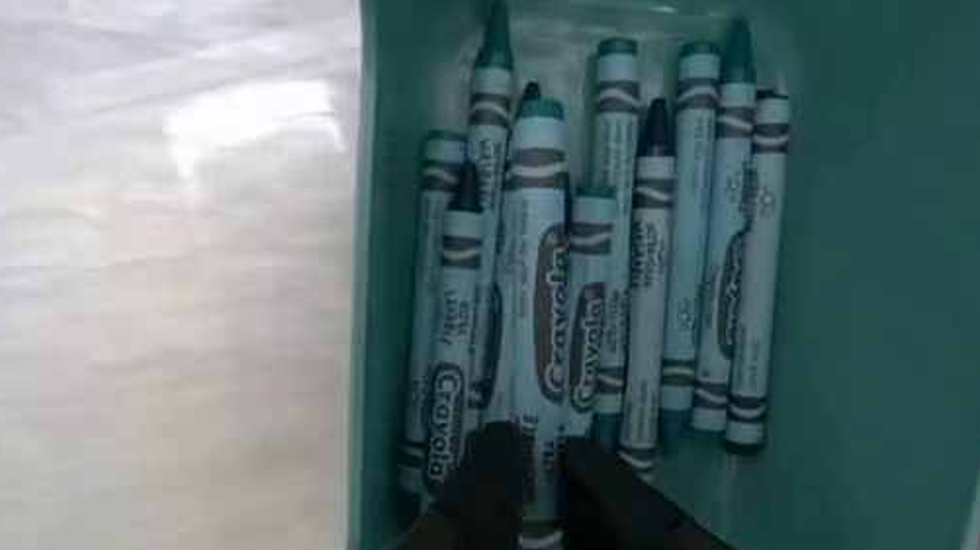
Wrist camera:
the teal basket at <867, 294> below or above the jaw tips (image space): above
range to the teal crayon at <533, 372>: 12.3 centimetres
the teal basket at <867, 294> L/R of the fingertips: right
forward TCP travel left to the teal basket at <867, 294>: 2.4 centimetres
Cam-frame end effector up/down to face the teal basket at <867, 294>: up
